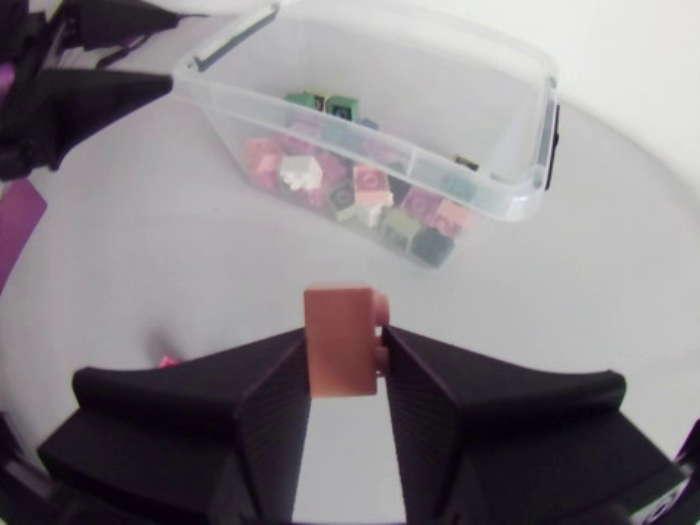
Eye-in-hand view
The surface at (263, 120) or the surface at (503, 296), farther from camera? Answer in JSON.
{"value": "surface at (503, 296)"}
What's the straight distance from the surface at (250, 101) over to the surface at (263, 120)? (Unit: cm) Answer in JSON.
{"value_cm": 1.7}
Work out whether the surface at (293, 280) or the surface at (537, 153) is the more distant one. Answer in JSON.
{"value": "surface at (293, 280)"}
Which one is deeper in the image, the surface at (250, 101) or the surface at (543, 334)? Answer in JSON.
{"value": "surface at (543, 334)"}
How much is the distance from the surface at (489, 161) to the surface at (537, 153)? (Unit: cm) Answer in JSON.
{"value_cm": 16.6}
